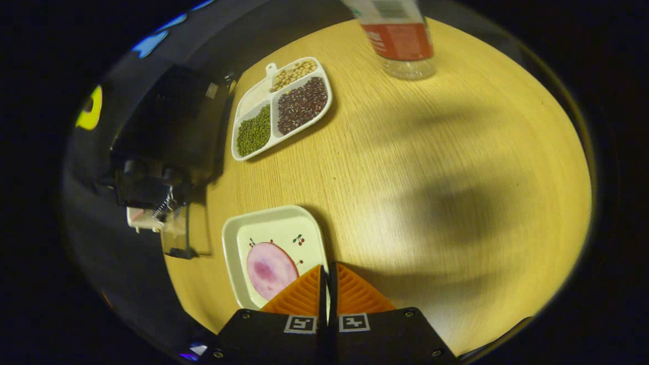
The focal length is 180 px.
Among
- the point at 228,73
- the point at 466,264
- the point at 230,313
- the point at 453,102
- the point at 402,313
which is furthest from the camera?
the point at 228,73

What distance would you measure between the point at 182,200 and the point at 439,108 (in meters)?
0.376

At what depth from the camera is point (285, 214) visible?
15.9cm

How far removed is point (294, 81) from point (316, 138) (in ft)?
0.331

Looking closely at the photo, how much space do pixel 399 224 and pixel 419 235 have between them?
18 mm

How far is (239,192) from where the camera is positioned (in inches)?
8.45

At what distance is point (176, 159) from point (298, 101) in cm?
18.0

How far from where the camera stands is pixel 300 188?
166 mm

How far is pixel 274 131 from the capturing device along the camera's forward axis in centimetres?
17.8

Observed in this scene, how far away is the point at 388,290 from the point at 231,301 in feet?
0.848

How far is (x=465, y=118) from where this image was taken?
4.07 inches

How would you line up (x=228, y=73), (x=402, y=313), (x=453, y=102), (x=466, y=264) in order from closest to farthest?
(x=402, y=313) → (x=466, y=264) → (x=453, y=102) → (x=228, y=73)

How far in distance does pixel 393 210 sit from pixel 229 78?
0.459 meters

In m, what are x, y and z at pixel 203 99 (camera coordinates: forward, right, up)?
(0.230, -0.215, 0.174)

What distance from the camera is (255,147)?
194mm

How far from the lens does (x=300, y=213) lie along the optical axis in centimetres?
14.9

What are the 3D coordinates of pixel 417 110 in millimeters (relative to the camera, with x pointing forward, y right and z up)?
(126, 79, 71)

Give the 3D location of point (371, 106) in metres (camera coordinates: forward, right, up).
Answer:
(0.147, 0.043, 0.080)

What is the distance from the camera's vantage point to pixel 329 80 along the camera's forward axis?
0.179 meters

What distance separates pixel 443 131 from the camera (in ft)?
0.369

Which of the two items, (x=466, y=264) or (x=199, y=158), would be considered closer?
(x=466, y=264)

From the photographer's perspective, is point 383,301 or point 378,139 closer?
point 383,301

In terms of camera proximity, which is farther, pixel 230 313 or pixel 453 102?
pixel 230 313
